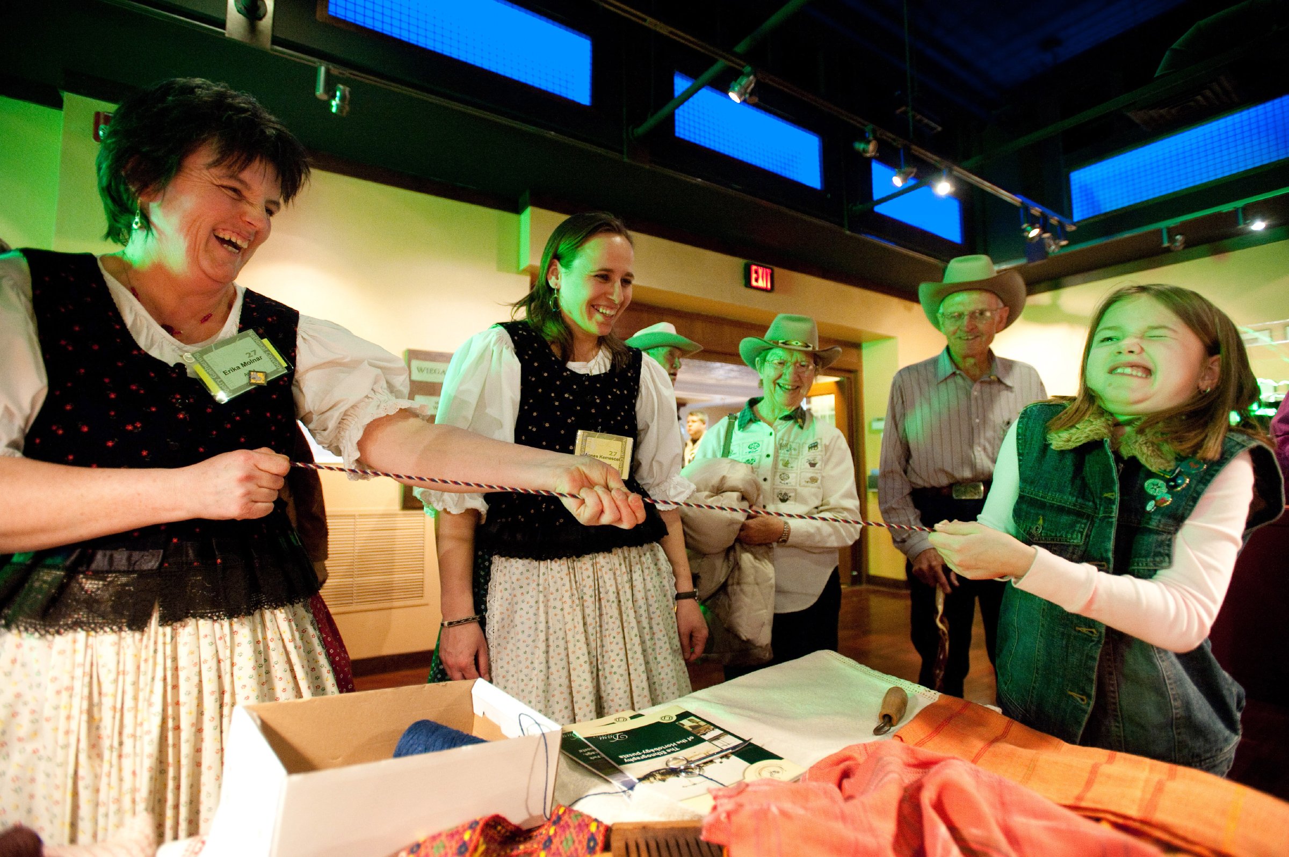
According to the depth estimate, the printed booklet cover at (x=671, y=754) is 0.815 meters from the camera.
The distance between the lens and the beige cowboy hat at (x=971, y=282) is 2.093 meters.
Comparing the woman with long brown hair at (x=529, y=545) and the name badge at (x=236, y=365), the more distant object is the woman with long brown hair.
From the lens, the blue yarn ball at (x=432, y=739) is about 0.666 meters away.
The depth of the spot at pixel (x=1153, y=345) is 0.960 meters.
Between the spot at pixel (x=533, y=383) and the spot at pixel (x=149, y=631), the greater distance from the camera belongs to the spot at pixel (x=533, y=383).
